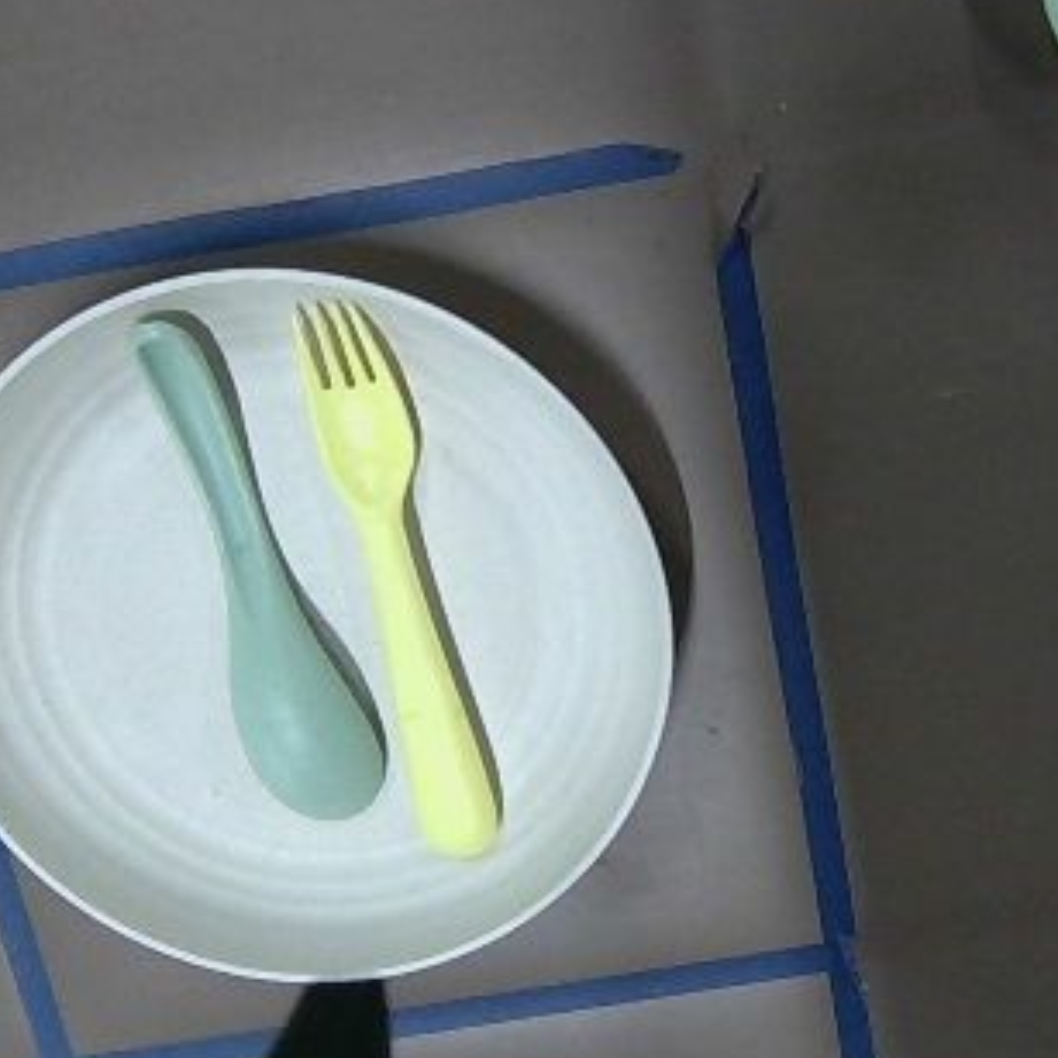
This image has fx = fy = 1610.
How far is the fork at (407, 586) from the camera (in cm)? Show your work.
True span ≈ 15.7 cm
Endpoints: (333, 307), (479, 853)
Apparent span = √((479 − 333)² + (853 − 307)²) = 565 px
Depth = focal length × true span ÷ apparent span = 1610 × 15.7 ÷ 565 = 44.7 cm
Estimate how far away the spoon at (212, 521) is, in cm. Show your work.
True span ≈ 14.5 cm
Endpoints: (131, 342), (344, 813)
Apparent span = √((344 − 131)² + (813 − 342)²) = 517 px
Depth = focal length × true span ÷ apparent span = 1610 × 14.5 ÷ 517 = 45.2 cm
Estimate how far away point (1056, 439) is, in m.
0.434
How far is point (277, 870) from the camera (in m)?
0.466
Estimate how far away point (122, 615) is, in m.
0.445
